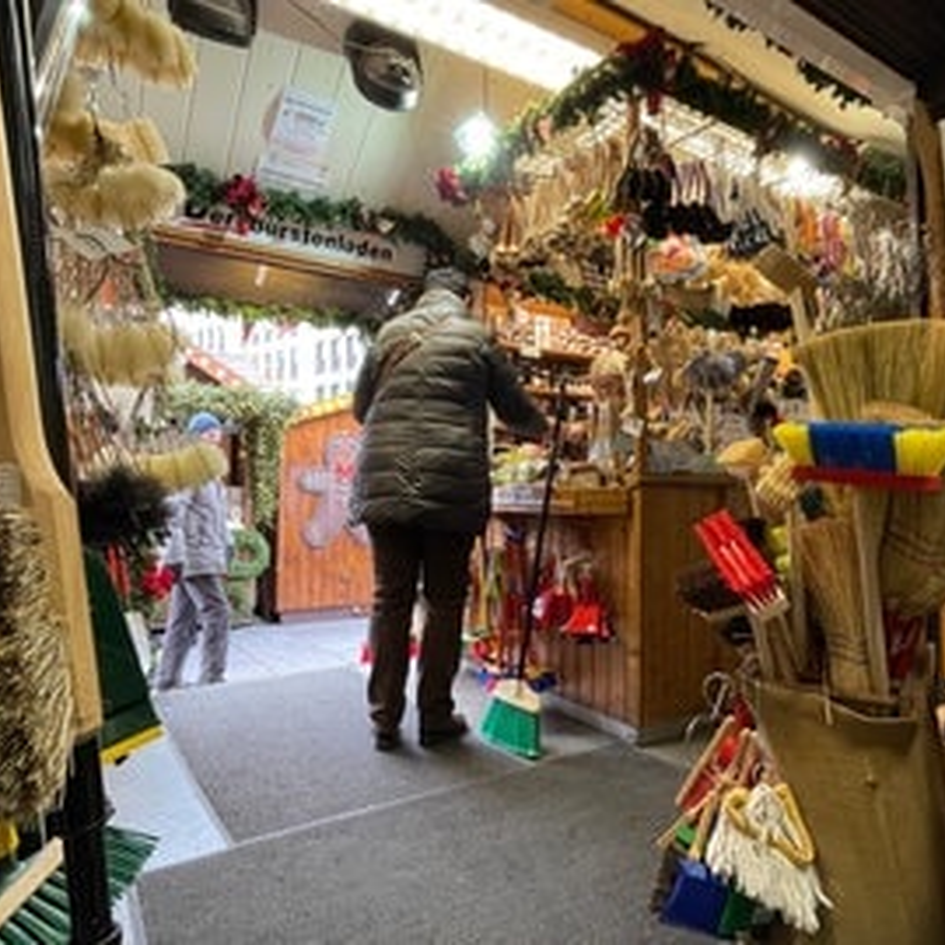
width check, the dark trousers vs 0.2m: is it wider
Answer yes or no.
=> Yes
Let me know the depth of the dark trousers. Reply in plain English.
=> 3.4m from the camera.
